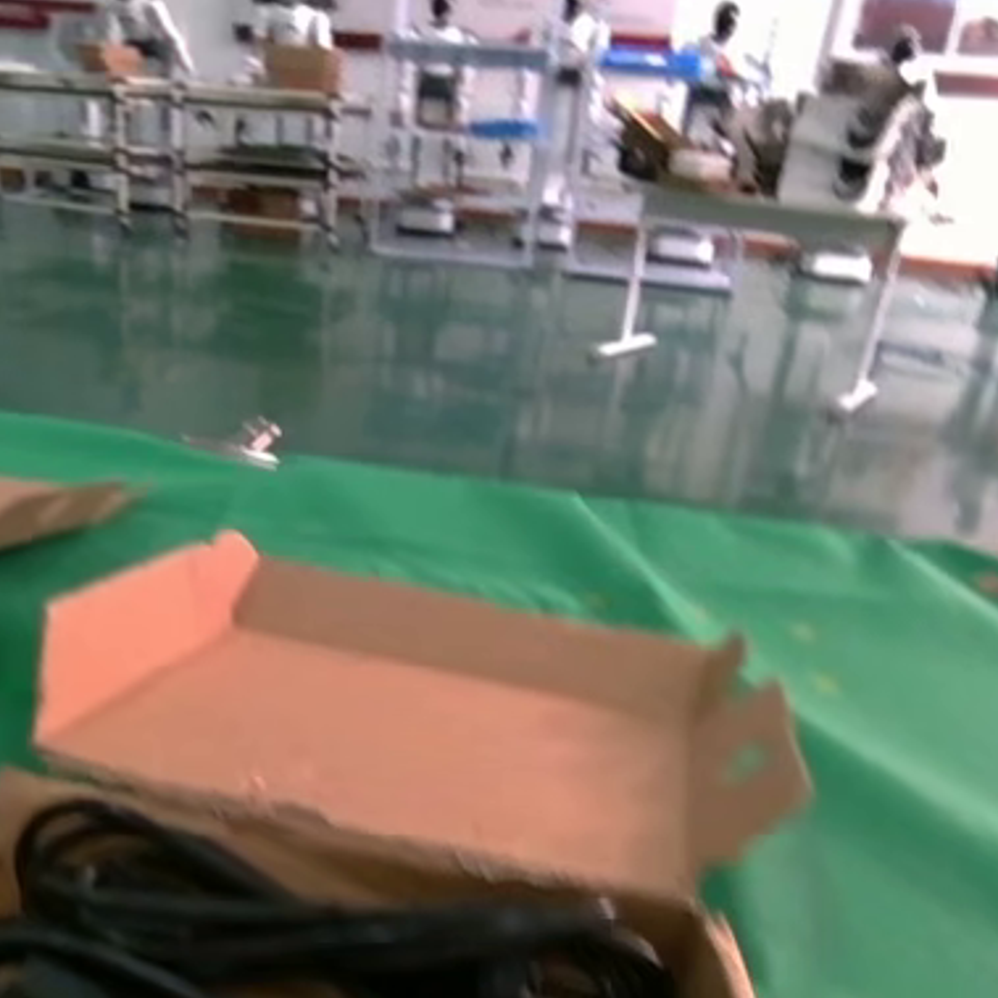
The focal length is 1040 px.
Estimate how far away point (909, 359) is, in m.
4.274
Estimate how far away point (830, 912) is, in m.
0.372
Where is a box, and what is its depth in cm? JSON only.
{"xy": [301, 69], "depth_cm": 554.1}
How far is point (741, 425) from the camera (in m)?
3.509
